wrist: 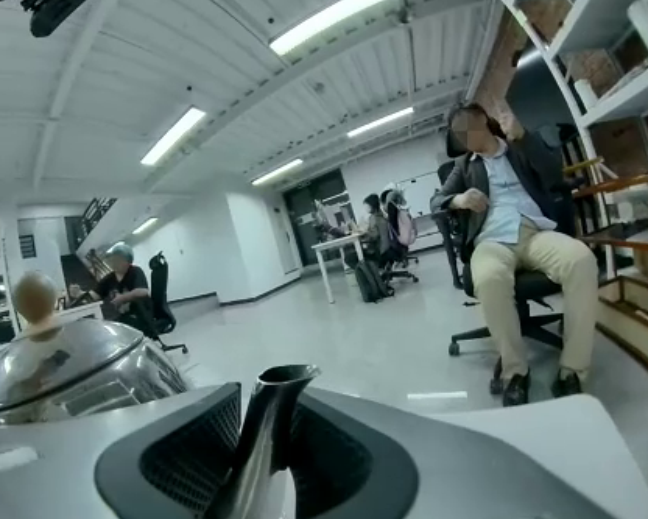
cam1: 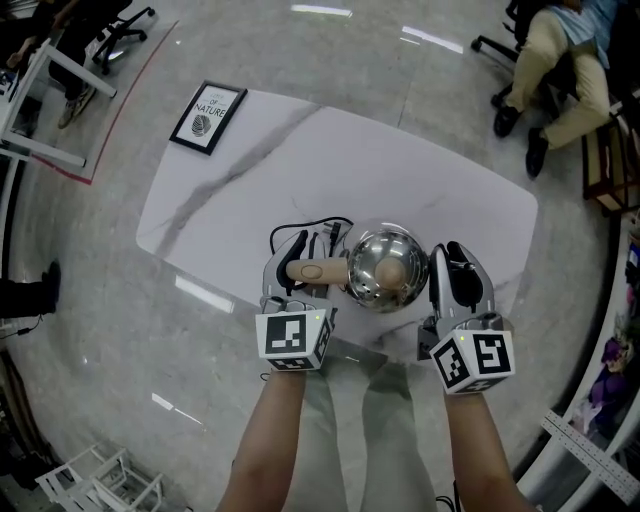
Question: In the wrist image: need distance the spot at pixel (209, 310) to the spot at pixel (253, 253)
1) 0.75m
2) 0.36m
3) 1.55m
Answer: 3) 1.55m

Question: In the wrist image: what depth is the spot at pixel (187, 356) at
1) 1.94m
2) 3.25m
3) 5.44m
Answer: 1) 1.94m

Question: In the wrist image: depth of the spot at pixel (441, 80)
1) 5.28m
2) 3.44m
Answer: 2) 3.44m

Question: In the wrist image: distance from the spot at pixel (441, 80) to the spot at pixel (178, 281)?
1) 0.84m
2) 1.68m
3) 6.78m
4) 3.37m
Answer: 3) 6.78m

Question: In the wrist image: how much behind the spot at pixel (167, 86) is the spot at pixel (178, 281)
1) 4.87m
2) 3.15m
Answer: 2) 3.15m

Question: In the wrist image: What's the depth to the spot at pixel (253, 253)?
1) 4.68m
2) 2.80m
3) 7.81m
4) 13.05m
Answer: 1) 4.68m

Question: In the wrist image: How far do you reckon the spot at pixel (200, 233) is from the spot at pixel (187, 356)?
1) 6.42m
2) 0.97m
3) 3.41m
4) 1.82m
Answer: 3) 3.41m

